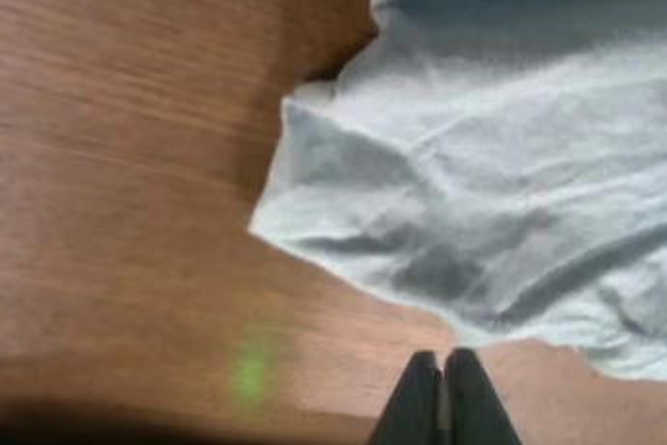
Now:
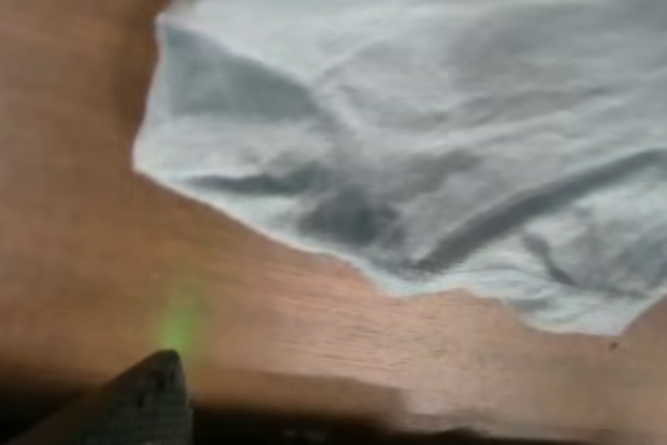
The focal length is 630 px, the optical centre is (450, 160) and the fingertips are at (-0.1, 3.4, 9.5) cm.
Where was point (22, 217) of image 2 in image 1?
[140, 273]
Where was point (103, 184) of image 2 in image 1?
[215, 243]
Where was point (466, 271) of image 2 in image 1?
[544, 322]
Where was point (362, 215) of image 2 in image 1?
[450, 271]
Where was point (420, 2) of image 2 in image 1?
[515, 83]
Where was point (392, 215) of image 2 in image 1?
[477, 270]
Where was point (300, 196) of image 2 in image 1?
[396, 254]
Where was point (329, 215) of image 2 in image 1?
[421, 271]
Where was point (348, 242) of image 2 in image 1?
[439, 297]
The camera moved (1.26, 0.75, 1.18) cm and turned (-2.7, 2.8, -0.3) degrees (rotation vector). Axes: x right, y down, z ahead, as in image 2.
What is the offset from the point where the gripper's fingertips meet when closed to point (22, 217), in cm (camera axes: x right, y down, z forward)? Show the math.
In image 1: (140, 273)
Lens distortion: small
Corrected for the turn = (140, 273) rotated by (2.7, -2.8, 0.3) degrees = (103, 243)
Disparity in x = 103 − 22 = 81 px
Pixels from centre = 103 − 450 = -347 px
Depth = (focal length × move right − pixels from centre × move ahead) ÷ disparity = (630 × 1.26 − (-347) × 1.18) ÷ 81 = (793.8 − (-409.46)) ÷ 81 = 1203.26 ÷ 81 = 14.9 cm
Right of the camera ≈ -10.3 cm
Down from the camera ≈ 1.4 cm
Offset = (right, down, depth) − fingertips = (-10.3, 1.4, 14.9) − (-0.1, 3.4, 9.5) = (-10.2, -2.0, 5.4) cm
Between the fingers? no
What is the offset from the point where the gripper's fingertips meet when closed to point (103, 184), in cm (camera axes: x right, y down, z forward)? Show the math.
In image 1: (215, 243)
Lens distortion: small
Corrected for the turn = (215, 243) rotated by (2.7, -2.8, 0.3) degrees = (180, 213)
Disparity in x = 180 − 103 = 77 px
Pixels from centre = 180 − 450 = -270 px
Depth = (focal length × move right − pixels from centre × move ahead) ÷ disparity = (630 × 1.26 − (-270) × 1.18) ÷ 77 = (793.8 − (-318.6)) ÷ 77 = 1112.4 ÷ 77 = 14.4 cm
Right of the camera = (x − centre x) × depth ÷ focal length = (103 − 450) × 14.4 ÷ 630 = -7.9 cm
Down from the camera = (y − centre y) × depth ÷ focal length = (184 − 160) × 14.4 ÷ 630 = 0.5 cm
Offset = (right, down, depth) − fingertips = (-7.9, 0.5, 14.4) − (-0.1, 3.4, 9.5) = (-7.8, -2.9, 4.9) cm
Between the fingers? no
